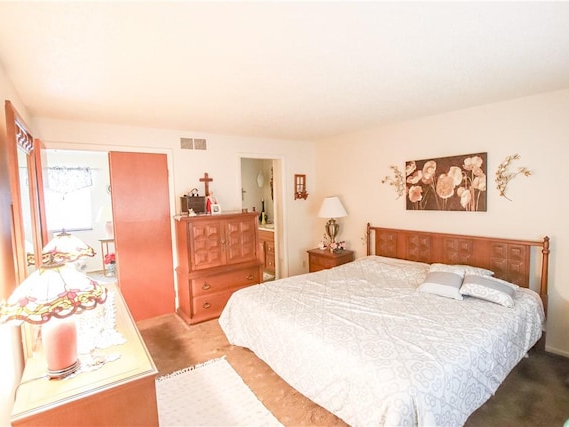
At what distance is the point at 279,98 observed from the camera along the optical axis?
2650mm

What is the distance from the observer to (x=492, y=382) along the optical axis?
1.90m

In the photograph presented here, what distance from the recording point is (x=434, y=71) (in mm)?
2110

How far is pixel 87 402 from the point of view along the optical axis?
1283 millimetres

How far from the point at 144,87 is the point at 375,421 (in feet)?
8.71

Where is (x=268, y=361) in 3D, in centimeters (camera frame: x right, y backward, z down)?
(-13, -246, 119)

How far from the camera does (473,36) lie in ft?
5.33

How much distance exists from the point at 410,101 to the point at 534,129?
1147 mm

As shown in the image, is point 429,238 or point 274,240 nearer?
point 429,238

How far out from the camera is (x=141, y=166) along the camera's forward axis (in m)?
3.71

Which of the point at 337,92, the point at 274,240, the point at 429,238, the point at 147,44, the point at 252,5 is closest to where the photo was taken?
the point at 252,5

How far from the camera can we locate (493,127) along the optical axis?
2995mm

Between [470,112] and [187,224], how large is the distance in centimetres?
332

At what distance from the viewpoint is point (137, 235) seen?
3747 millimetres

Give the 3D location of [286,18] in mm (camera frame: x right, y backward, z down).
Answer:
(10, -1442, -921)

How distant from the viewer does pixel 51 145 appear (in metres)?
3.23

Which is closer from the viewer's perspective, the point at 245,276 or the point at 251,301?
the point at 251,301

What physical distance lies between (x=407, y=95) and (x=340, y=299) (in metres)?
1.88

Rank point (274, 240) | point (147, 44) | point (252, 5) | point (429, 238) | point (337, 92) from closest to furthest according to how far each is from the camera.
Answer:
point (252, 5)
point (147, 44)
point (337, 92)
point (429, 238)
point (274, 240)

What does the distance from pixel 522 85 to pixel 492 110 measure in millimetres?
562

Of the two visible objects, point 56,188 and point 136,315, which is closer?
point 136,315

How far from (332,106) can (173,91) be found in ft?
4.71

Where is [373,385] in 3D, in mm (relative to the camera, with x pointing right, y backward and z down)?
(476, -1620, 918)
